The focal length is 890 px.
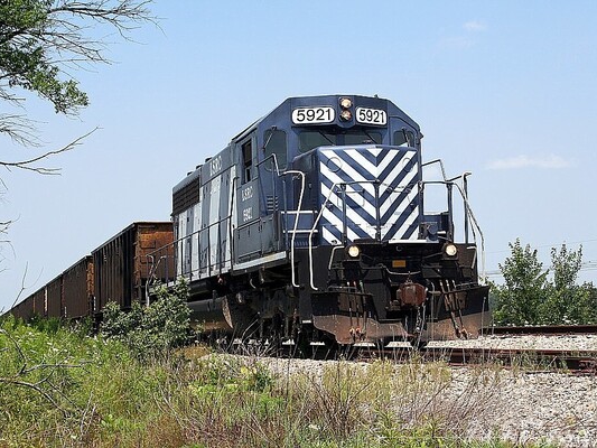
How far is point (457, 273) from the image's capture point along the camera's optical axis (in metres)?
11.6

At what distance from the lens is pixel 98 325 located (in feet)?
79.2

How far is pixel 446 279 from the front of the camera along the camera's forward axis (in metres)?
11.5

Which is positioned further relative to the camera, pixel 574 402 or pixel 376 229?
pixel 376 229

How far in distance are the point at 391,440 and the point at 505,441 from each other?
0.67 metres

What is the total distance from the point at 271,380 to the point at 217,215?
7.90 meters

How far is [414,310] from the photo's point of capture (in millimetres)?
11206

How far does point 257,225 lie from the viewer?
12624 millimetres

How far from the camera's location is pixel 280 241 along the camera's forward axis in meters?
11.5

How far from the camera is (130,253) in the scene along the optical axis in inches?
779

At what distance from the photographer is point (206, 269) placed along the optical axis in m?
15.3

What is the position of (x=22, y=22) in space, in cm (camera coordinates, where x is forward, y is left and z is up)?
(1123, 346, 253)

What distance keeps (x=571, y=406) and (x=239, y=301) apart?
7.47 meters

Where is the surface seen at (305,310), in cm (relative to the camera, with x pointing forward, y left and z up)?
(1090, -8, -106)

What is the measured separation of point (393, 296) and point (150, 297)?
779 centimetres

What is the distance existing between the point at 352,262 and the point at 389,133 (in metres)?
2.51

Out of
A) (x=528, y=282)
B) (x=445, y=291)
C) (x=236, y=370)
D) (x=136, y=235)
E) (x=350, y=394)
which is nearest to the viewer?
(x=350, y=394)

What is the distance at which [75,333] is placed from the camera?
15376 millimetres

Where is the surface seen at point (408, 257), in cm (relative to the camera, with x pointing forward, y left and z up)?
(1146, -141, -42)

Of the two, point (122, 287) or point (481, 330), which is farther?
point (122, 287)

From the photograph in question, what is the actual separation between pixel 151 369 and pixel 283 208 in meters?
3.52

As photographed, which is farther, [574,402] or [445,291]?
[445,291]

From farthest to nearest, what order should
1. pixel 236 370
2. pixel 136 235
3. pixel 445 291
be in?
pixel 136 235 → pixel 445 291 → pixel 236 370
